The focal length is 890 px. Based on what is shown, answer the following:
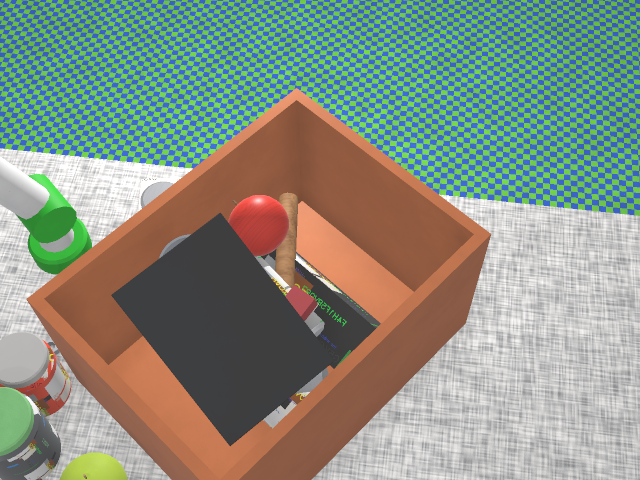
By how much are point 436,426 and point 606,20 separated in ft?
5.421

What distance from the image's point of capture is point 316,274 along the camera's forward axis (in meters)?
1.109

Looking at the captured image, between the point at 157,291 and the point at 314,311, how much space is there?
27.4cm

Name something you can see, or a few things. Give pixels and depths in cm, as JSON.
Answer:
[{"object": "box", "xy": [223, 328], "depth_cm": 85.8}]

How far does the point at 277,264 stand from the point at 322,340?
0.108 meters

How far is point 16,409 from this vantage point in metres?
0.975

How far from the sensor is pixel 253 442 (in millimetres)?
1073

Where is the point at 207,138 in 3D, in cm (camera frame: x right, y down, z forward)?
(-27.7, -25.0, 219.1)

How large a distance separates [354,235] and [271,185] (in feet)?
0.441

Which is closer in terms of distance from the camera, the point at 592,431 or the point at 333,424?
the point at 333,424

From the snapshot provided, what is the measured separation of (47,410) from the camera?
3.539 feet

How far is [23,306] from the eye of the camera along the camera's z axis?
1177mm

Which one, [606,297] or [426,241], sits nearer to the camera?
[426,241]

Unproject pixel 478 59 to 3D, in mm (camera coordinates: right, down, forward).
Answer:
(412, -469, 2313)

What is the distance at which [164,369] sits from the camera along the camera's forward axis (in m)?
1.124

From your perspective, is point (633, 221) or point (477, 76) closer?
point (633, 221)

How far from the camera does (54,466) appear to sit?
3.463 ft

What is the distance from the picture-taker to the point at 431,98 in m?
2.247
